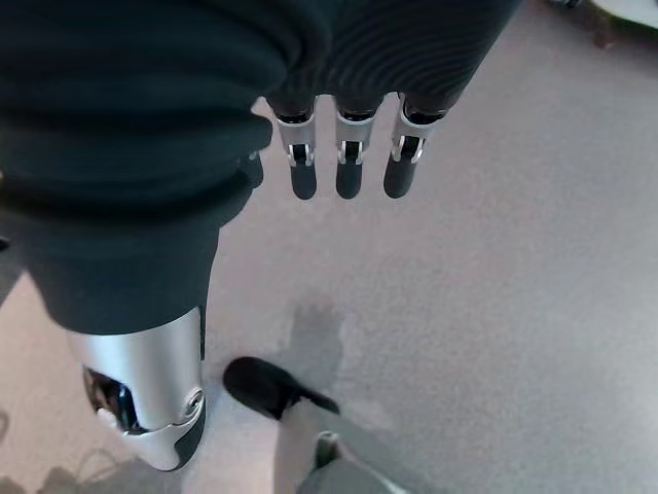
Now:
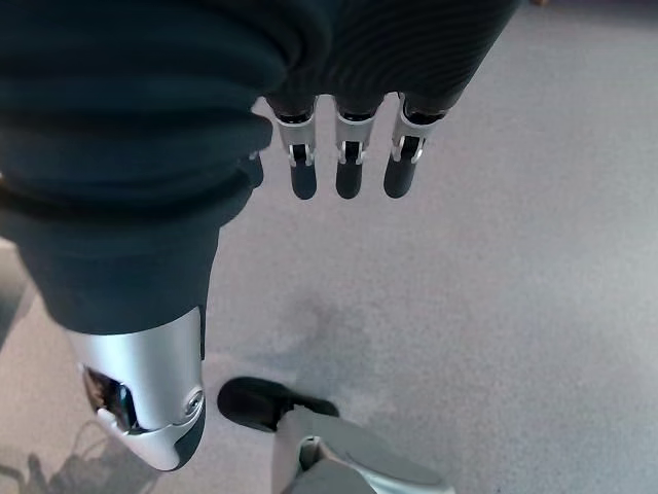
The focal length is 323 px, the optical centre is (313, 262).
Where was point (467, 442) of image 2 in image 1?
[464, 464]
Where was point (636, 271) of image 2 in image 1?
[657, 325]
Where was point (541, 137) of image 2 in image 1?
[584, 177]
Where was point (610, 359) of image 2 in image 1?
[618, 407]
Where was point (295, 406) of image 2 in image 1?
[302, 398]
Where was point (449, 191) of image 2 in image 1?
[486, 213]
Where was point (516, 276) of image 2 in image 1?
[539, 308]
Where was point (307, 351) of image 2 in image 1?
[320, 344]
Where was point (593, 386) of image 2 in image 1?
[598, 431]
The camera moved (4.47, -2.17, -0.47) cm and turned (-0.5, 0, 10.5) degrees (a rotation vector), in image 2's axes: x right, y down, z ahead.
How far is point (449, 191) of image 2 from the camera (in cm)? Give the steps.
In image 1: (486, 213)
Lens distortion: small
With the camera's turn undone = (486, 213) rotated by (0.5, 0, -10.5) degrees = (474, 179)
Parallax in x = 474 - 449 = 25 px
Pixels from centre = 474 - 313 = 161 px
Depth = (focal length * move right - pixels from centre * move ahead) / parallax = (323 * 4.47 - 161 * (-0.47)) / 25 = (1443.81 - (-75.67)) / 25 = 1519.48 / 25 = 60.8 cm
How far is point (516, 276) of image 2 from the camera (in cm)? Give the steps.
In image 1: (539, 308)
Lens distortion: small
With the camera's turn undone = (539, 308) rotated by (0.5, 0, -10.5) degrees = (543, 263)
Parallax in x = 543 - 516 = 27 px
Pixels from centre = 543 - 313 = 230 px
Depth = (focal length * move right - pixels from centre * move ahead) / parallax = (323 * 4.47 - 230 * (-0.47)) / 27 = (1443.81 - (-108.1)) / 27 = 1551.91 / 27 = 57.5 cm
